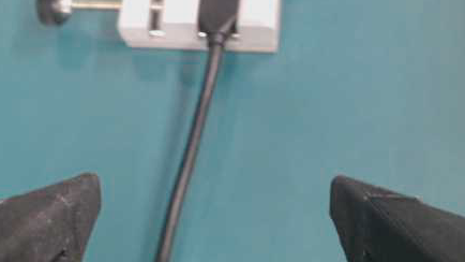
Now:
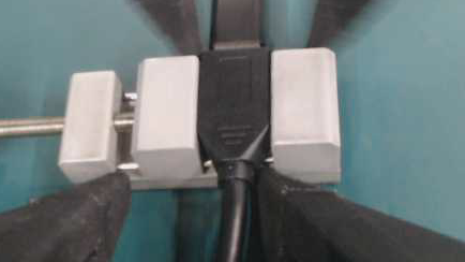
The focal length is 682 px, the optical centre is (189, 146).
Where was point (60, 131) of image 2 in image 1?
[118, 9]
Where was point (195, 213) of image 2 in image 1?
[192, 62]
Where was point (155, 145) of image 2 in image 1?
[173, 20]
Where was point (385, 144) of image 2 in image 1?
[302, 31]
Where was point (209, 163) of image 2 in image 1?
[202, 33]
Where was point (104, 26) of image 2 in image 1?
out of view
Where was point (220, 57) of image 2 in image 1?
out of view
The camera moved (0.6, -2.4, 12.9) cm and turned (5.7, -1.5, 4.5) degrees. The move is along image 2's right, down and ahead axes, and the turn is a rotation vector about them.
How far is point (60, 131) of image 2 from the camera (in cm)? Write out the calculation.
Match in image 1: (118, 9)
Lens distortion: small
Corrected for the turn = (118, 9) rotated by (-5.7, 1.5, -4.5) degrees = (129, 84)
Shift in x = 129 - 60 = 69 px
Pixels from centre = 129 - 189 = -60 px
Depth = (focal length * move right - pixels from centre * move ahead) / shift = (682 * 0.6 - (-60) * 12.9) / 69 = (409.2 - (-774)) / 69 = 1183.2 / 69 = 17.1 cm
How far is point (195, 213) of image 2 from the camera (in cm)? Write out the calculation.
Match in image 1: (192, 62)
Lens distortion: small
Corrected for the turn = (192, 62) rotated by (-5.7, 1.5, -4.5) degrees = (206, 130)
Shift in y = 130 - 213 = -83 px
Pixels from centre = 130 - 146 = -16 px
Depth = (focal length * move down - pixels from centre * move ahead) / shift = (682 * (-2.4) - (-16) * 12.9) / (-83) = (-1636.8 - (-206.4)) / (-83) = -1430.4 / (-83) = 17.2 cm
